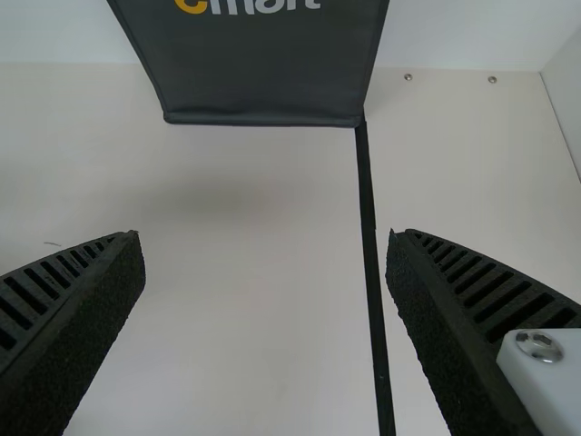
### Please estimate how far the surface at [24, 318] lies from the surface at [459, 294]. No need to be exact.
The surface at [24, 318] and the surface at [459, 294] sit about 0.10 m from each other.

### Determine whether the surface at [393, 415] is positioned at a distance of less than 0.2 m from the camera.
no

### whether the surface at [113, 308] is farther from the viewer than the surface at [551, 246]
no

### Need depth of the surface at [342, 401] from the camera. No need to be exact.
In this image, the depth of the surface at [342, 401] is roughly 0.38 m.

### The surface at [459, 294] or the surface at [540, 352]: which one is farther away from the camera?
Seen from the camera, of the surface at [459, 294] and the surface at [540, 352] the further one is the surface at [459, 294].

